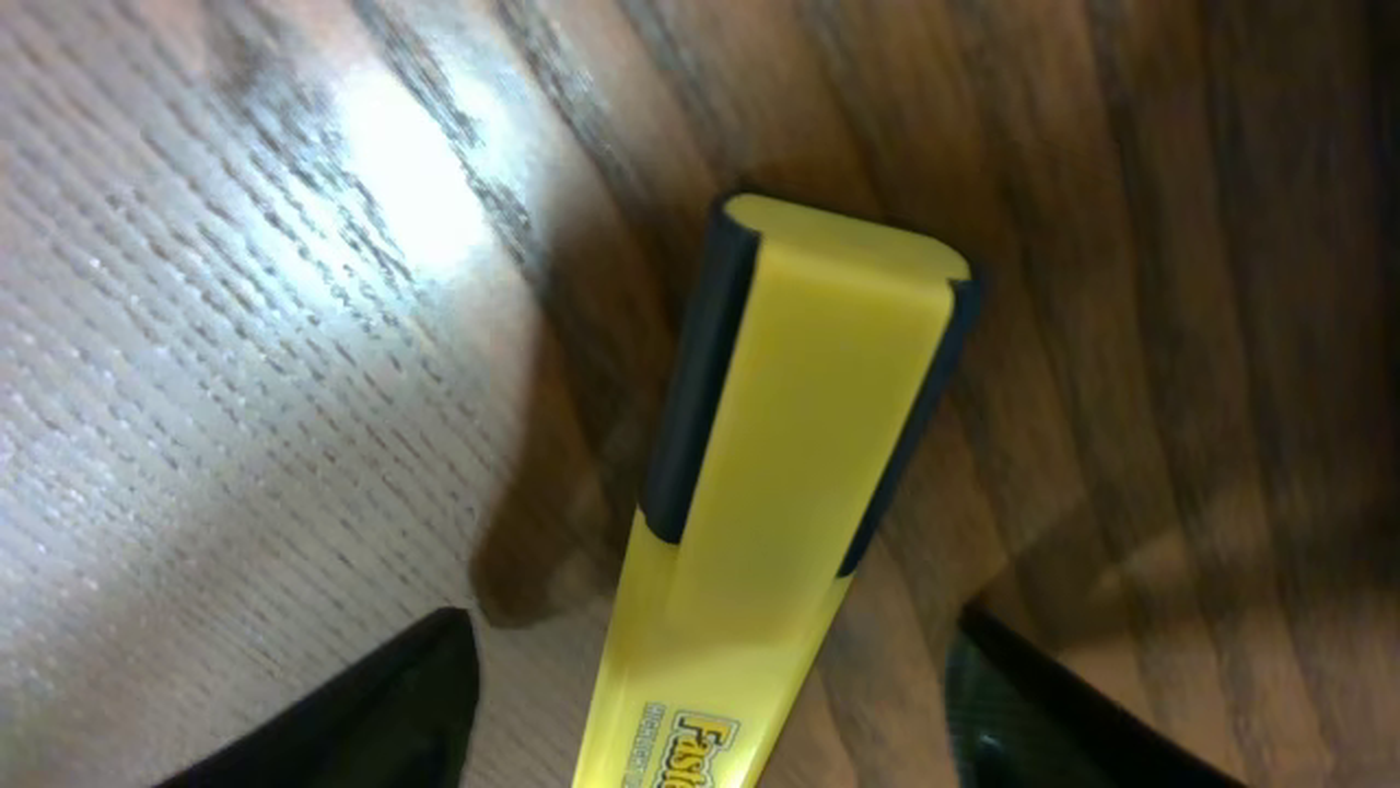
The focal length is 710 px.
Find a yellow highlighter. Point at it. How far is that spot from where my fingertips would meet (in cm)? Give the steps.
Where the fingertips would meet: pixel (697, 646), depth ≈ 9.5 cm
Yellow highlighter: pixel (834, 305), depth ≈ 5.6 cm
Ahead = object depth − fingertip depth = 5.6 − 9.5 = -3.9 cm
Right of the fingertips ≈ 1.1 cm
Down from the fingertips ≈ -4.1 cm
Distance = √(ahead² + right² + down²) = √((-3.9)² + 1.1² + (-4.1)²) = 5.8 cm
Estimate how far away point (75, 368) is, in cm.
8.2
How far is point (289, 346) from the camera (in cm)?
7.8
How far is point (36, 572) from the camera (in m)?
0.102
